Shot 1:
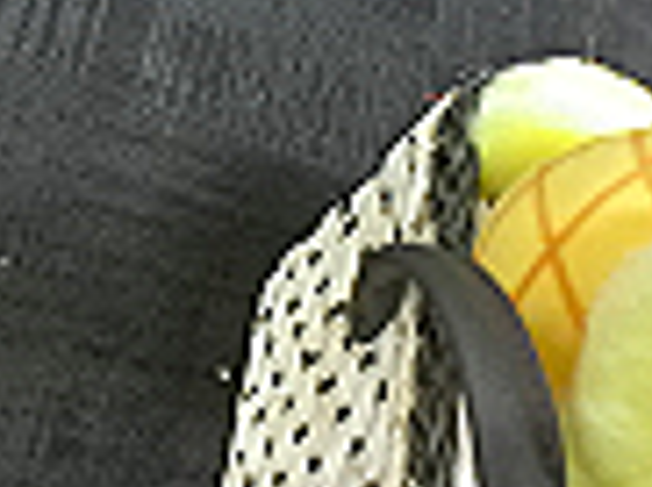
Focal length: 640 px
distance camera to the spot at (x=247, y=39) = 0.547m
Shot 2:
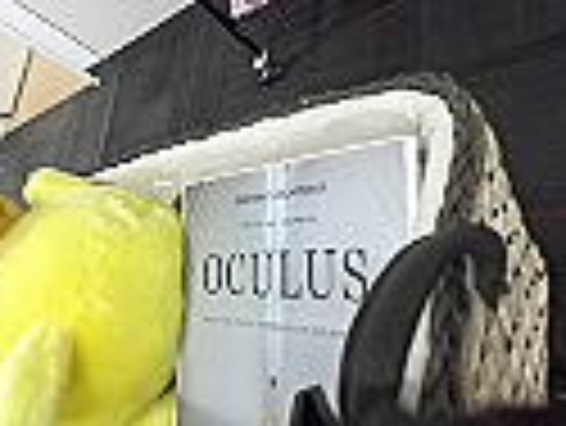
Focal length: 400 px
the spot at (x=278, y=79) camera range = 1.227m
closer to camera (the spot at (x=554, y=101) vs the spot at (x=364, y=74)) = the spot at (x=554, y=101)
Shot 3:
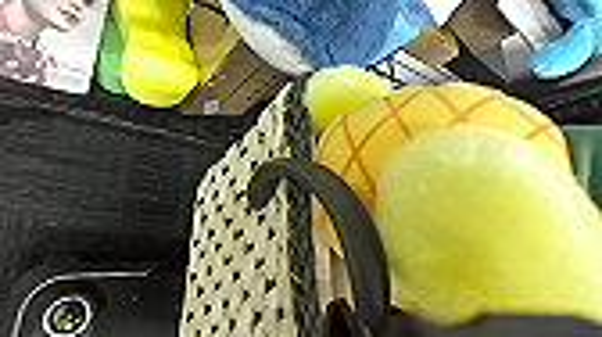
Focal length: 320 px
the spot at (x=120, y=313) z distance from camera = 0.664m
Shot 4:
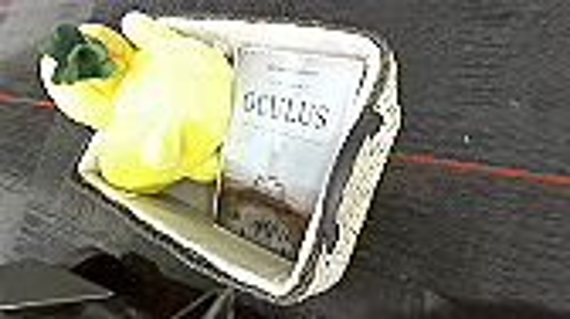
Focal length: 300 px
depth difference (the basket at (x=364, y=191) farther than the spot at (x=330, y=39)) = 0.054m
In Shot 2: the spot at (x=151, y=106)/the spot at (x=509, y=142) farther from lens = the spot at (x=151, y=106)
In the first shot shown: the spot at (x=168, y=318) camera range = 0.467m
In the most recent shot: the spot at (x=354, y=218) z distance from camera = 0.369m
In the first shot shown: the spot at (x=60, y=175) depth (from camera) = 0.460m
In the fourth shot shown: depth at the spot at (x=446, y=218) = 0.389m
